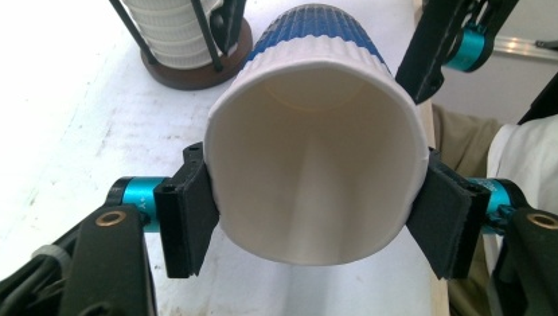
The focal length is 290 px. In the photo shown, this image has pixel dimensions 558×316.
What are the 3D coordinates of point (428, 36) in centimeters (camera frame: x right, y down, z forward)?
(5.8, -4.7, 11.3)

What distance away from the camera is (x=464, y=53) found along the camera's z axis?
11.4cm

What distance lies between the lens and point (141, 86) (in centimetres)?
27.2

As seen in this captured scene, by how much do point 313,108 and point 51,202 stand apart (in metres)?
0.214

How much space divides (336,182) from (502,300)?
0.068m

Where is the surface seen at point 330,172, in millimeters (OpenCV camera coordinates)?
(23, 7, 131)

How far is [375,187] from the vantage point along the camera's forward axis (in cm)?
10.0

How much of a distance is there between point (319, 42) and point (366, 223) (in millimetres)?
60

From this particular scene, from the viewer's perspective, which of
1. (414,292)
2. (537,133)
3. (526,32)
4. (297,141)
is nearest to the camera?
(297,141)

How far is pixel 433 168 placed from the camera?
8.3cm

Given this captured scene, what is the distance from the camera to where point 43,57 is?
29.7 centimetres

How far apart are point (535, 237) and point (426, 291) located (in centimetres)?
14.8

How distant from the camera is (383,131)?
99 millimetres

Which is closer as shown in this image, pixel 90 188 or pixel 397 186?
pixel 397 186

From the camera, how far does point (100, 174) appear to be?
23.4cm

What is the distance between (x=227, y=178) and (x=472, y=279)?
0.892ft

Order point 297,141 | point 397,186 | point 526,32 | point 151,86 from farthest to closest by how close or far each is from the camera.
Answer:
point 526,32
point 151,86
point 297,141
point 397,186

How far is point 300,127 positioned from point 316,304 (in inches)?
4.50

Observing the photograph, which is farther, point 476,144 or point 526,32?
point 526,32

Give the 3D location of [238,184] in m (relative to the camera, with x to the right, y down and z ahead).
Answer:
(-0.014, 0.009, 0.102)

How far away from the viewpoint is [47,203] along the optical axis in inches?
8.85

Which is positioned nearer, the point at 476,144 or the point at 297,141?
the point at 297,141

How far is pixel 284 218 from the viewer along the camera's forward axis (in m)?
0.112
